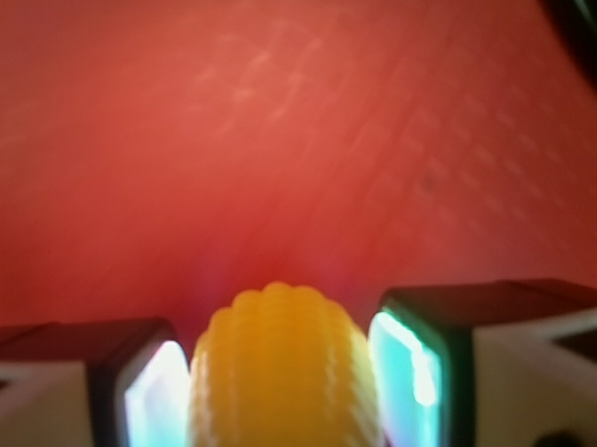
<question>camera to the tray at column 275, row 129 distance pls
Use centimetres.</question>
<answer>I'd say 8.6 cm.</answer>
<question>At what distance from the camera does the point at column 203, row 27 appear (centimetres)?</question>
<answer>8.3 cm or so.</answer>
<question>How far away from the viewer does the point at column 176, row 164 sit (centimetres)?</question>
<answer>The point at column 176, row 164 sits about 8.3 cm away.</answer>
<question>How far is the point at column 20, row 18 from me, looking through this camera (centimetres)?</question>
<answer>Looks like 7.7 cm.</answer>
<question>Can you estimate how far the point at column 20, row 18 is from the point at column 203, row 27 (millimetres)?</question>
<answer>About 53 mm apart.</answer>
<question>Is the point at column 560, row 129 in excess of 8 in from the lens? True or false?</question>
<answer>false</answer>
